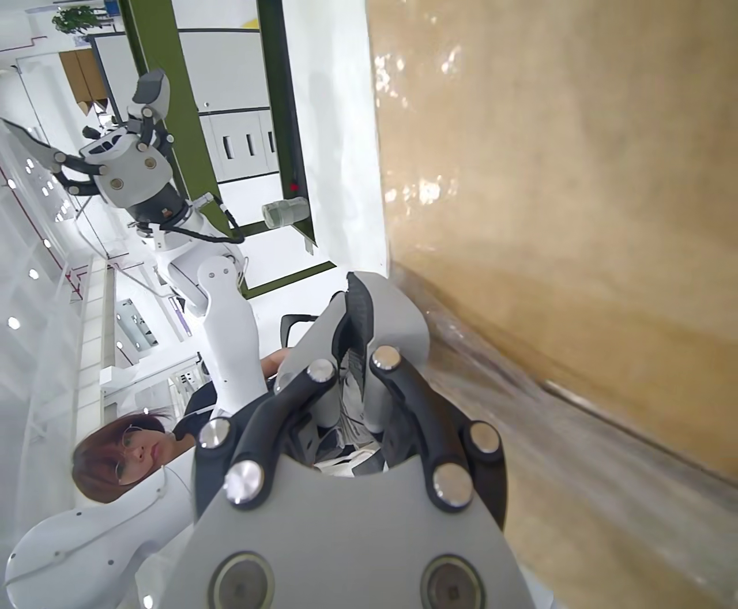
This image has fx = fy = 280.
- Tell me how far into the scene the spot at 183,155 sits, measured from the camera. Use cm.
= 43.1
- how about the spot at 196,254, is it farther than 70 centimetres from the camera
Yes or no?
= no
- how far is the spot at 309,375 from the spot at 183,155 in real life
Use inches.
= 19.8
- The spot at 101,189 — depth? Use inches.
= 9.8
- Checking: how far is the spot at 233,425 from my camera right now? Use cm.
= 7.1
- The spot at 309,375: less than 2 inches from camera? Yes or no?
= no
